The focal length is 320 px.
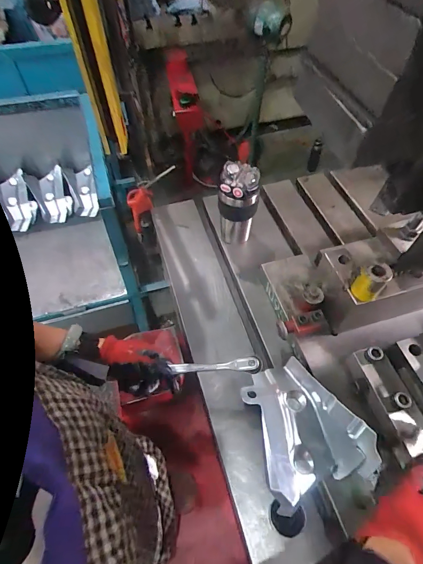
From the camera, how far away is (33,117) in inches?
41.38

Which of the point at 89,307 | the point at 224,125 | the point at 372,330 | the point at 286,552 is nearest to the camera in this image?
the point at 286,552

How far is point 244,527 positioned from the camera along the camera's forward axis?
46.7cm

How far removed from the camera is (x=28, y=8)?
155.8 cm

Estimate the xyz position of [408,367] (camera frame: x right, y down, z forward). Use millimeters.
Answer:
(301, 131, 494)

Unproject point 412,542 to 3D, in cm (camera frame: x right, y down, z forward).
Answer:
(19.9, 25.9, 32.2)

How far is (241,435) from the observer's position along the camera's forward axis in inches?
20.84

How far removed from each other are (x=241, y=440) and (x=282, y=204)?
527 mm

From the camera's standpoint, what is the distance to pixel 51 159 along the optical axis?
114.6 centimetres

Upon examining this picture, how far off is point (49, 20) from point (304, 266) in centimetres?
166.2

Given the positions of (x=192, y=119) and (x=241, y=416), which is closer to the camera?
(x=241, y=416)

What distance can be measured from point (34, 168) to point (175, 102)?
2.285ft

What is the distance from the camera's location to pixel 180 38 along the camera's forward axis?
56.75 inches

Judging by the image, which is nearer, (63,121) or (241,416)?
(241,416)

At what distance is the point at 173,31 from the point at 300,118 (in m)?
0.932

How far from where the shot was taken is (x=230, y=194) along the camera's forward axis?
0.616 meters

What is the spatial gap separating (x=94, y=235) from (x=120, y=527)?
95.9 cm

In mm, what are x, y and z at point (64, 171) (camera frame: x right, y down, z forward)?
(-532, -399, 1170)

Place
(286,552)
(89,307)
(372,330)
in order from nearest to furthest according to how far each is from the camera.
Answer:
(286,552)
(372,330)
(89,307)

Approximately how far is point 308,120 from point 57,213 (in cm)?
162.9

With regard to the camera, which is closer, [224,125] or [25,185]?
[25,185]

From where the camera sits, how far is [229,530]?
20.04 inches

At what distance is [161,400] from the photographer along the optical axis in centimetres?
60.1
